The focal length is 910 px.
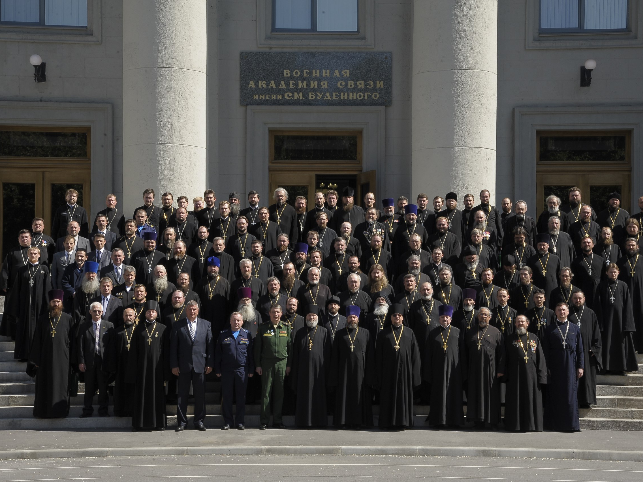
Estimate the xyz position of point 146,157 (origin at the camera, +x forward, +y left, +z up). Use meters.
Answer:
(15.11, 2.91, 1.39)

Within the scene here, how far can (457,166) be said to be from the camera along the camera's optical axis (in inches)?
599

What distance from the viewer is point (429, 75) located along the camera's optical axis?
51.0ft

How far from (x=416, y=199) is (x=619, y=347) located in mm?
4286

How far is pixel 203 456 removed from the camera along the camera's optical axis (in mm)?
10096

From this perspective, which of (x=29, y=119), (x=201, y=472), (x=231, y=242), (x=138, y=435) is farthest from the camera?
(x=29, y=119)

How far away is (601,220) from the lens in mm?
14854

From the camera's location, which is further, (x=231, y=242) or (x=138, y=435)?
(x=231, y=242)

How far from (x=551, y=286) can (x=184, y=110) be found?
6.63 m

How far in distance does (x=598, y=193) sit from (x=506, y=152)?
79.6 inches

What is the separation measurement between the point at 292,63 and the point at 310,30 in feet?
2.54

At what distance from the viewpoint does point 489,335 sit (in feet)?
39.3

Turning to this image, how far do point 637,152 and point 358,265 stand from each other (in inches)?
292

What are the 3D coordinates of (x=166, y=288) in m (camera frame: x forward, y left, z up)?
(12.47, 2.12, -0.66)

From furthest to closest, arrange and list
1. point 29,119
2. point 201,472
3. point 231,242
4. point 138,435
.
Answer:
point 29,119, point 231,242, point 138,435, point 201,472

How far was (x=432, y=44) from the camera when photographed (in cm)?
1546

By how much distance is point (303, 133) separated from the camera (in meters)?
18.1

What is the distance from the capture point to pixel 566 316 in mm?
11973

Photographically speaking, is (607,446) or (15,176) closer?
(607,446)

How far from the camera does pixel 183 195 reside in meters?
14.4

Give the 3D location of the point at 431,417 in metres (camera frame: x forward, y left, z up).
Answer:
(11.82, -1.43, -2.30)

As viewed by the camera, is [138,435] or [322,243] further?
[322,243]

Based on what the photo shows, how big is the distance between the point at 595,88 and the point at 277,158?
639 centimetres
